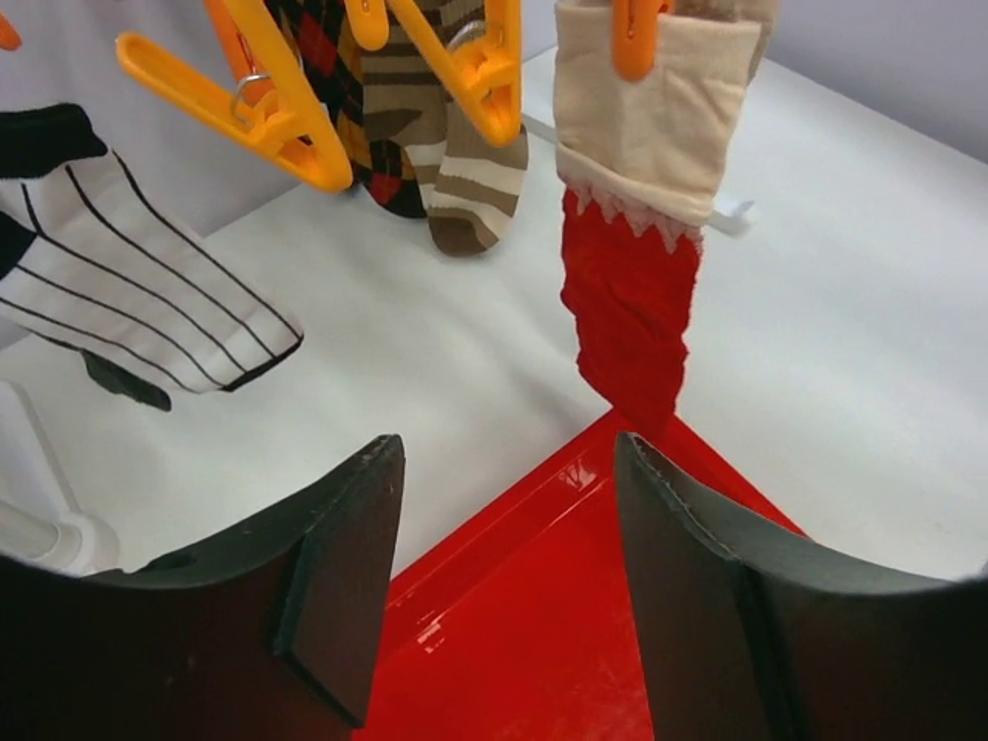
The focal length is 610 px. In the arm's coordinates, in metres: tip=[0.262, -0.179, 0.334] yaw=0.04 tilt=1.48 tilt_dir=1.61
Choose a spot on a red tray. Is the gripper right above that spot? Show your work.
Red tray: at (510, 644)
Spot straight below the gripper: (528, 665)
Error right in the picture ≈ -0.013 m
Error up in the picture ≈ 0.013 m
Picture right, in the arm's axes = (cos(yaw), sin(yaw)) = (cos(0.04), sin(0.04)) = (0.999, 0.040)
Picture up, in the arm's axes = (-sin(yaw), cos(yaw)) = (-0.040, 0.999)
Move = error right * picture right + error up * picture up = -0.013 * (0.999, 0.040) + 0.013 * (-0.040, 0.999) = (-0.014, 0.012) m
Goal = tip + move = (0.262, -0.179) + (-0.014, 0.012) = (0.248, -0.167) m
Distance to move = sqrt((-0.014)^2 + 0.012^2) = 0.018 m
Lined up (within 0.02 m)? 0.018 < 0.02, so yes
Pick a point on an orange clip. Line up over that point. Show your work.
Orange clip: at (636, 65)
Spot straight below the gripper: (528, 665)
Error right in the picture ≈ 0.046 m
Error up in the picture ≈ 0.136 m
Picture right, in the arm's axes = (cos(yaw), sin(yaw)) = (cos(0.04), sin(0.04)) = (0.999, 0.040)
Picture up, in the arm's axes = (-sin(yaw), cos(yaw)) = (-0.040, 0.999)
Move = error right * picture right + error up * picture up = 0.046 * (0.999, 0.040) + 0.136 * (-0.040, 0.999) = (0.041, 0.138) m
Goal = tip + move = (0.262, -0.179) + (0.041, 0.138) = (0.303, -0.041) m
Distance to move = sqrt(0.041^2 + 0.138^2) = 0.144 m
Lined up before moving (within 0.02 m)? 0.144 >= 0.02, so no
